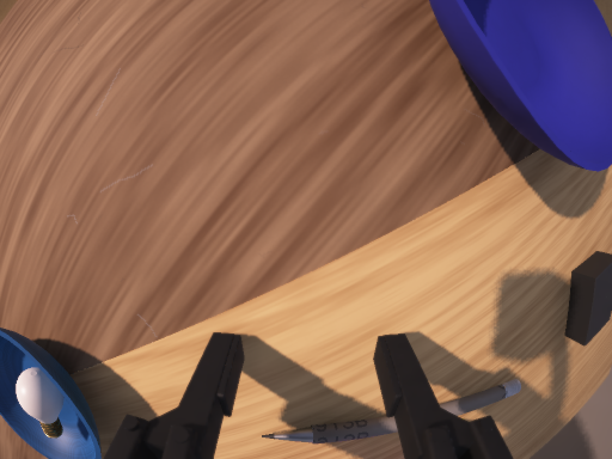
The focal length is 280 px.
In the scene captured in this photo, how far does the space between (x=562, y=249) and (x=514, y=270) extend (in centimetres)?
4.6

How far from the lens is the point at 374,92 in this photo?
94mm

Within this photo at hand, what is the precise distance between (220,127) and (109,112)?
0.046 metres

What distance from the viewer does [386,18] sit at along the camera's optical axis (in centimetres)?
9.0

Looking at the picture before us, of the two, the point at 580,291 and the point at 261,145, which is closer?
the point at 261,145

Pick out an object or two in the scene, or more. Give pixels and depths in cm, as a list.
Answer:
- pen (389, 423): 10.6 cm
- block (589, 298): 10.5 cm
- bulb (41, 399): 6.7 cm
- bowl (68, 417): 9.2 cm

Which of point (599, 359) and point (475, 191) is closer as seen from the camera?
point (475, 191)

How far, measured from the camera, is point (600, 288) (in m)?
0.102

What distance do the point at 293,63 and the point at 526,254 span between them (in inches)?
5.37

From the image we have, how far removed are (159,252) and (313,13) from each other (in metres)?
0.107

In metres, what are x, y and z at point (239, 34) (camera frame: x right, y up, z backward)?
(-0.024, 0.072, -0.085)

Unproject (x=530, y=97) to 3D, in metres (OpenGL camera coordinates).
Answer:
(0.109, 0.064, -0.097)

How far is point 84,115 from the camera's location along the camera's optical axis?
3.21 inches

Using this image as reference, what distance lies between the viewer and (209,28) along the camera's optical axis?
0.084m

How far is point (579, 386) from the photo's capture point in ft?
0.480

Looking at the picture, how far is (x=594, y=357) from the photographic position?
14.4 cm

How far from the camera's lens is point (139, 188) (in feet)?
0.292

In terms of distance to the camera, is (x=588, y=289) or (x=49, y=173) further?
(x=588, y=289)
